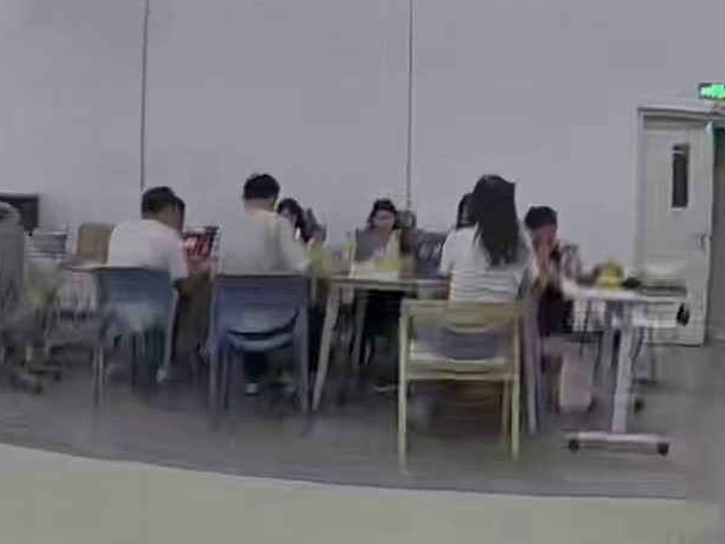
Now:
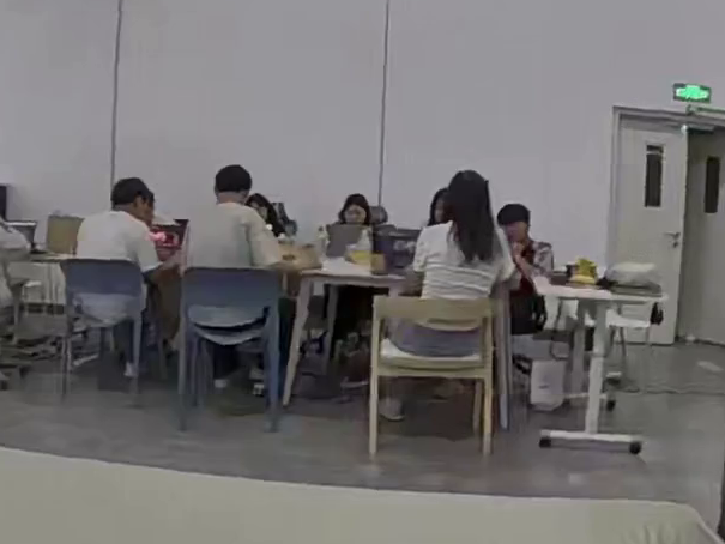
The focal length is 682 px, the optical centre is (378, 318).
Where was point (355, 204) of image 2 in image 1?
[383, 209]
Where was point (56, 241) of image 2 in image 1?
[87, 249]
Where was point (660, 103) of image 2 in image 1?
[686, 103]
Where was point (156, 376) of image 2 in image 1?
[187, 381]
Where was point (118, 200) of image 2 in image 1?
[148, 209]
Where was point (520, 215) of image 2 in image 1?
[547, 217]
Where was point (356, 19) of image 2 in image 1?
[380, 25]
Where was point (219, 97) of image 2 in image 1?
[246, 105]
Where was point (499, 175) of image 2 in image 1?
[522, 179]
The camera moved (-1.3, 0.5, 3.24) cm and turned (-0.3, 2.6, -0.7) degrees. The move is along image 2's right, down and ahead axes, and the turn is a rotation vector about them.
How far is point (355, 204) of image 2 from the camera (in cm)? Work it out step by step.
Match in image 1: (383, 209)
Lens distortion: small
Without the rotation = (383, 209) rotated by (0.3, -2.6, 0.7) degrees = (353, 205)
Shift in x = 353 - 355 = -2 px, too small to triangulate
Estimated depth ≈ 498.9 cm
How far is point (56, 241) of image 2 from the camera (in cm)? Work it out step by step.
Match in image 1: (87, 249)
Lens distortion: too large to triangulate
Estimated depth ≈ 429.9 cm
